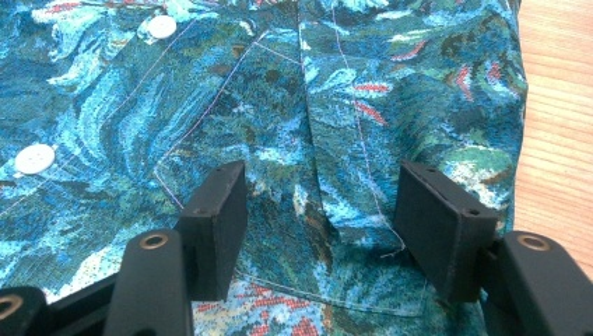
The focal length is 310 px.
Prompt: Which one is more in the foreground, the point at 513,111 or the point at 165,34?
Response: the point at 513,111

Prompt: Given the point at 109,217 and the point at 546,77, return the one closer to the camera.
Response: the point at 109,217

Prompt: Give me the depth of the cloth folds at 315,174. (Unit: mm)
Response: approx. 209 millimetres

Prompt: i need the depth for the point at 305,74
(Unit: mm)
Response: approx. 246 millimetres

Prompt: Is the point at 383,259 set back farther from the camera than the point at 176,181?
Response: no

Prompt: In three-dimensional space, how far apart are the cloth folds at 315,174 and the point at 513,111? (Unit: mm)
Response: approx. 134 millimetres

